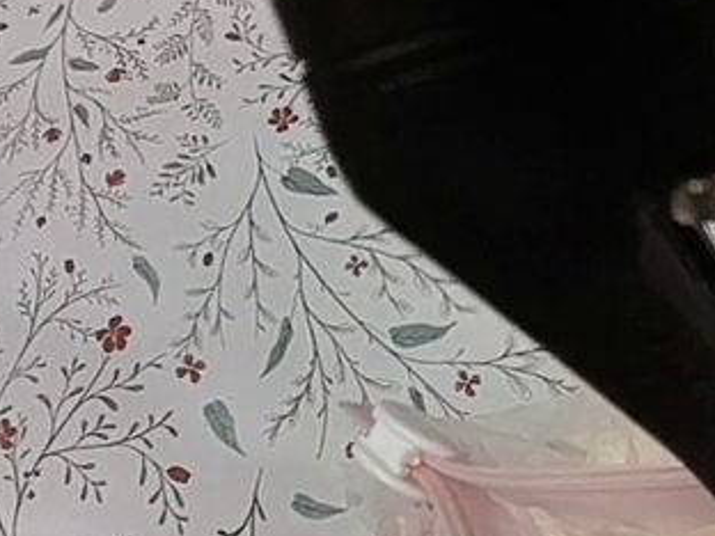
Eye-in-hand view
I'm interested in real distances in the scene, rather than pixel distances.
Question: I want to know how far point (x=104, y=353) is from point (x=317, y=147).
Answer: around 170 millimetres

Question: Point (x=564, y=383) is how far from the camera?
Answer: around 395 millimetres

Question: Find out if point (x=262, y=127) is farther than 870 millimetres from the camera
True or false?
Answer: false

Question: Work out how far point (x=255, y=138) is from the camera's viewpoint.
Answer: around 458 millimetres

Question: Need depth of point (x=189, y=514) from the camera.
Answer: around 351 millimetres

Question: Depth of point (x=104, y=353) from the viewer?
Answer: around 387 millimetres

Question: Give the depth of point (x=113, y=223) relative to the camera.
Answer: around 425 millimetres

